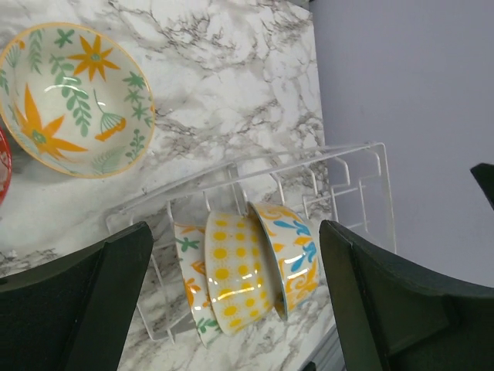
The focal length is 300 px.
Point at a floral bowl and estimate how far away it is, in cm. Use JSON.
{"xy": [76, 98], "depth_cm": 27.6}
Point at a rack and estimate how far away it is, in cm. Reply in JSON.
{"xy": [311, 181], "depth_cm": 63.3}
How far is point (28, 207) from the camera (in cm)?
25.7
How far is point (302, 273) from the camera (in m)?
0.256
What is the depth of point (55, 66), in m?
0.256
